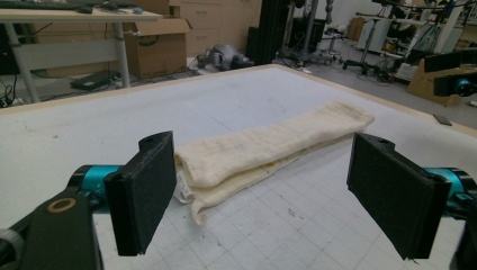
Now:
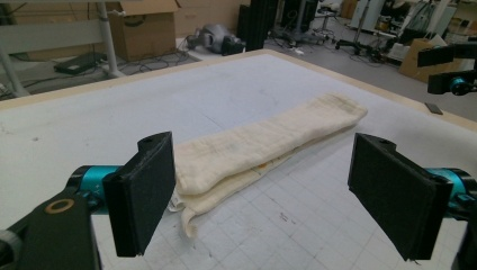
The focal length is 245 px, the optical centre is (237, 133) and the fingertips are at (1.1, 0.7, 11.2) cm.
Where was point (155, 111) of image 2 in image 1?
[167, 115]
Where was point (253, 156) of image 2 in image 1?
[262, 155]
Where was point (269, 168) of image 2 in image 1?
[277, 167]
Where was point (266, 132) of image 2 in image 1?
[274, 134]
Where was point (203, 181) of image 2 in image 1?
[212, 175]
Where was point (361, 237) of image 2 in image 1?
[370, 234]
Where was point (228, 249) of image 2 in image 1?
[237, 239]
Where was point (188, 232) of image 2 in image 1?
[198, 220]
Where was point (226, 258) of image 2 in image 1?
[234, 247]
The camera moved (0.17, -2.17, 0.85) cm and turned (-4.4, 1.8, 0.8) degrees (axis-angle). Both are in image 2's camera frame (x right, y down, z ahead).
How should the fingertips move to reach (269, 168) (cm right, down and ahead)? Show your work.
Same point in image 1: (277, 167)
Lens distortion: small
Without the rotation = (277, 167) rotated by (4.4, -1.8, -0.8) degrees = (269, 147)
Parallax in y = 147 − 168 = -21 px
Pixels from centre = 147 − 133 = 14 px
Depth = (focal length × move down − pixels from centre × move ahead) / parallax = (245 × (-2.17) − 14 × 0.85) / (-21) = (-531.65 − 11.9) / (-21) = -543.55 / (-21) = 25.9 cm
Right of the camera = (x − centre x) × depth / focal length = (269 − 237) × 25.9 / 245 = 3.4 cm
Down from the camera = (y − centre y) × depth / focal length = (168 − 133) × 25.9 / 245 = 3.7 cm
From the fingertips = (right, down, depth) − fingertips = (3.4, 3.7, 25.9) − (1.1, 0.7, 11.2) = (2.3, 3.0, 14.7) cm
Between the fingers? no
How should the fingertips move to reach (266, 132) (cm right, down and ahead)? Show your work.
Same point in image 1: (274, 134)
Lens distortion: small
Without the rotation = (274, 134) rotated by (4.4, -1.8, -0.8) degrees = (266, 115)
Parallax in y = 115 − 132 = -17 px
Pixels from centre = 115 − 133 = -18 px
Depth = (focal length × move down − pixels from centre × move ahead) / parallax = (245 × (-2.17) − (-18) × 0.85) / (-17) = (-531.65 − (-15.3)) / (-17) = -516.35 / (-17) = 30.4 cm
Right of the camera = (x − centre x) × depth / focal length = (266 − 237) × 30.4 / 245 = 3.6 cm
Down from the camera = (y − centre y) × depth / focal length = (132 − 133) × 30.4 / 245 = -0.1 cm
From the fingertips = (right, down, depth) − fingertips = (3.6, -0.1, 30.4) − (1.1, 0.7, 11.2) = (2.5, -0.8, 19.2) cm
Between the fingers? no
